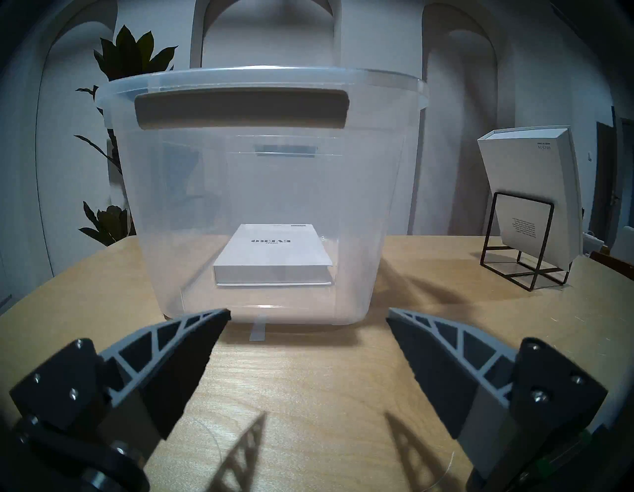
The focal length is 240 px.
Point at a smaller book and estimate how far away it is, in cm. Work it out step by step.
Position in the image: (280, 255)
Opposite edges: (218, 255), (327, 254)
Apparent size = sqrt((327 - 218)^2 + (255 - 254)^2) = 109 px
Actual size: about 10.2 cm
Depth = focal length * actual size / apparent size = 240 * 10.2 / 109 = 22.5 cm
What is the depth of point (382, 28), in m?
1.152
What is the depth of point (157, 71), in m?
0.887
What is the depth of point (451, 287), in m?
0.347
